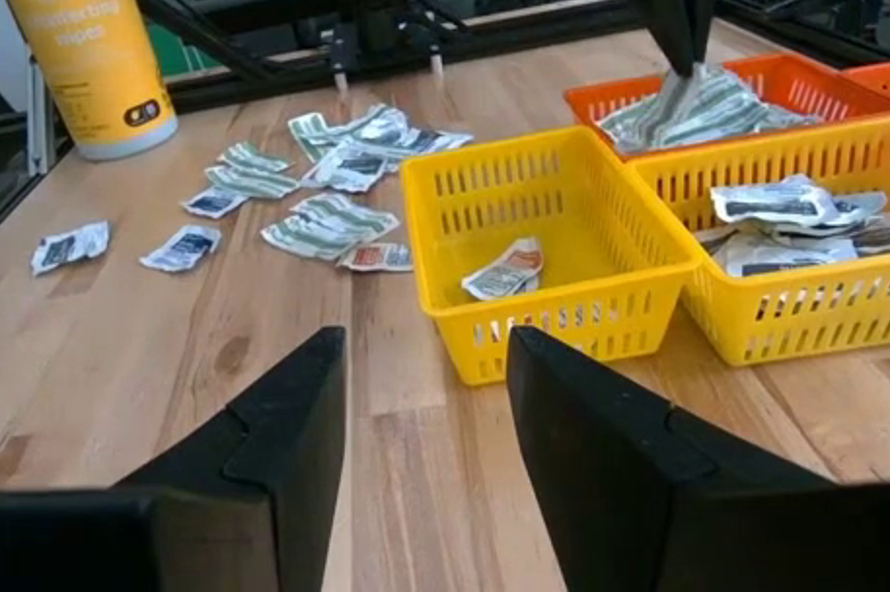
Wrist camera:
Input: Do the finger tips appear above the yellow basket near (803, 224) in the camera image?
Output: no
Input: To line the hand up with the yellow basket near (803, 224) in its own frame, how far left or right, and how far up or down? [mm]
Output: 177 millimetres to the right, 33 millimetres down
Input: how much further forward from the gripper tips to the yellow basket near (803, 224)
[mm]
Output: 166 millimetres
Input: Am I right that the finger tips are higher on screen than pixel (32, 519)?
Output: yes
